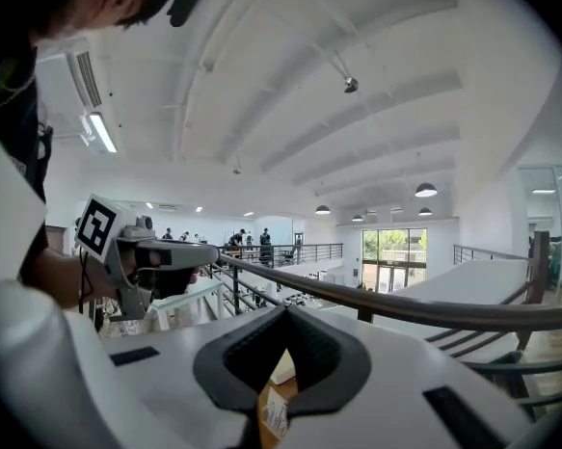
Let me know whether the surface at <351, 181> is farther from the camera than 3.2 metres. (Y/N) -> Y
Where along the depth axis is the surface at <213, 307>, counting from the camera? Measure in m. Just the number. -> 2.07
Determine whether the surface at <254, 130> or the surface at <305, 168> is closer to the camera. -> surface at <254, 130>
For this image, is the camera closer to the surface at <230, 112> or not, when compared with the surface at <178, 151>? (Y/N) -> Y
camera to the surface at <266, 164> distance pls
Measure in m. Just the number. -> 4.86
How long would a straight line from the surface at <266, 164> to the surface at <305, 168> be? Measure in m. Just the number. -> 1.36
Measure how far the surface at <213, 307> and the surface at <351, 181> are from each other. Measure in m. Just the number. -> 5.90
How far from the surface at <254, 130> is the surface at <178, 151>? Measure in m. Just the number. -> 2.06
